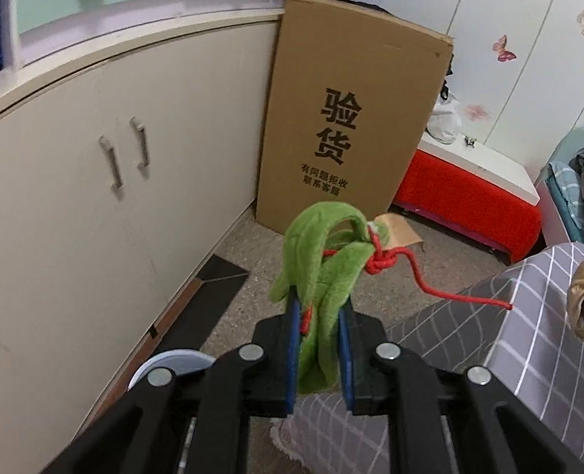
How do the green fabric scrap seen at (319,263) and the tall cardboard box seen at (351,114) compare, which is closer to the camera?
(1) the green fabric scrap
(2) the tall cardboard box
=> (1)
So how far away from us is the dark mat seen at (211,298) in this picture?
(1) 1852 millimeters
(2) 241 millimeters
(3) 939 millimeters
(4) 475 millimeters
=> (3)
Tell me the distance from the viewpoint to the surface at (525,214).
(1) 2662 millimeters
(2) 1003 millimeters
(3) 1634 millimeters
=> (2)
